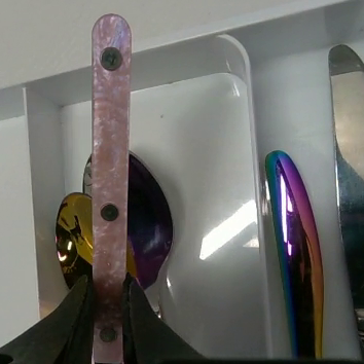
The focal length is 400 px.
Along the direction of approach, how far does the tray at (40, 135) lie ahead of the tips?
9 centimetres.
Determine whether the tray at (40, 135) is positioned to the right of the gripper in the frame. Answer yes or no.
No.
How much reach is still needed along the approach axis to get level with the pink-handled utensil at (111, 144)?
2 centimetres.
